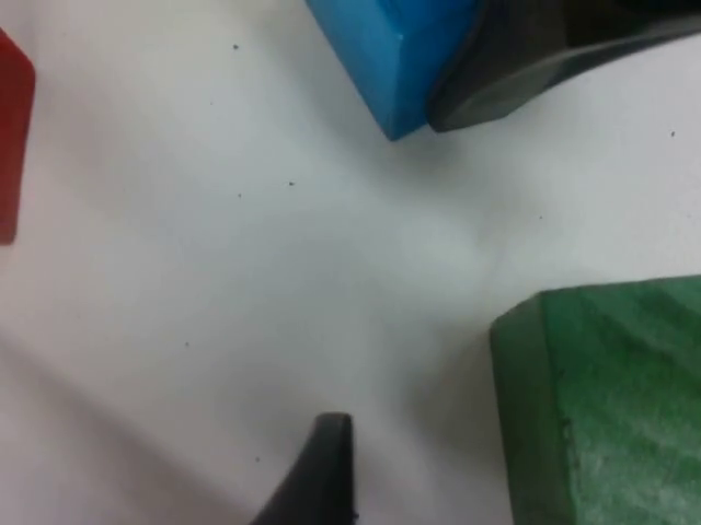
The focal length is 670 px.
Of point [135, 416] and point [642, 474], point [642, 474] is higher.
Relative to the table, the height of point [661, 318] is 0.050 m.
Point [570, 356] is 0.049 m above the table.
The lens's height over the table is 0.159 m.
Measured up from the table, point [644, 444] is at 0.050 m.
